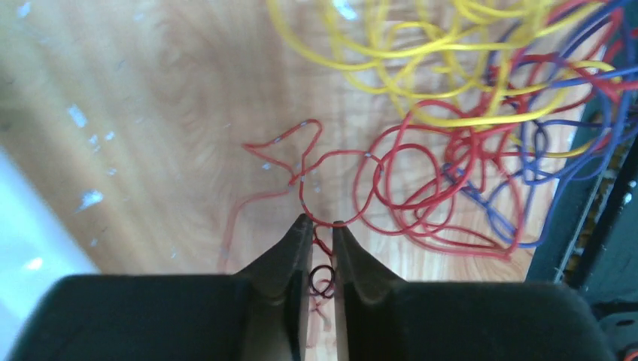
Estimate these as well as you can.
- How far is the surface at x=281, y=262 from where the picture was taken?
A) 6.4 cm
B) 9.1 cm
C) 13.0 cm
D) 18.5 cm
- B
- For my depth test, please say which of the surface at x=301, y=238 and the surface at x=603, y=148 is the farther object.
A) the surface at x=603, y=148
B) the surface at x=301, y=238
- A
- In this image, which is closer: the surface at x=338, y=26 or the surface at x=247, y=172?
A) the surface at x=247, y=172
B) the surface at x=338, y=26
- B
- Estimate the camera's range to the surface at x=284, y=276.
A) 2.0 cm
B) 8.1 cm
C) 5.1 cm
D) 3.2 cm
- B
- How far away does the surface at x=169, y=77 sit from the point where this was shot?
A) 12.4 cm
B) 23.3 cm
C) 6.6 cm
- A
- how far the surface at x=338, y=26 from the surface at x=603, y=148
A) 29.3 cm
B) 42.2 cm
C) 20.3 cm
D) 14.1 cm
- D
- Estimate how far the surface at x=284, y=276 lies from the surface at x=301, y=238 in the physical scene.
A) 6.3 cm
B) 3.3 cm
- B
